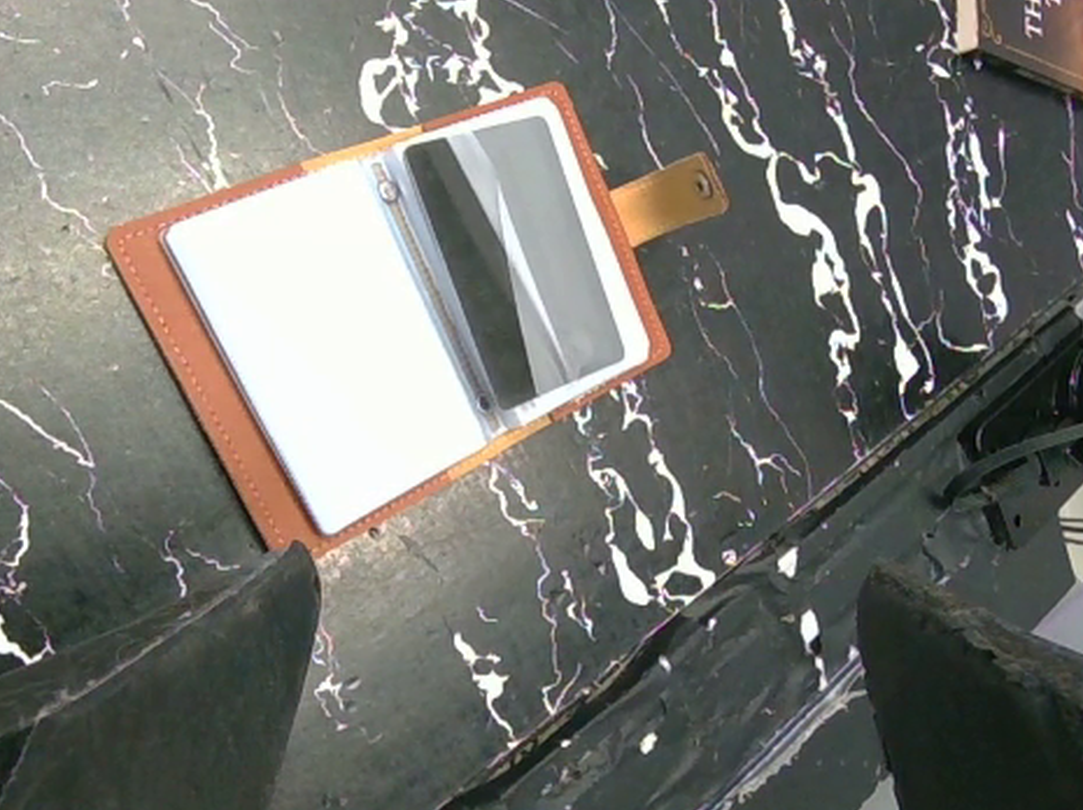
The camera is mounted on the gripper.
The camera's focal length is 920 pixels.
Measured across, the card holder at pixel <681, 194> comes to 4.0 in.
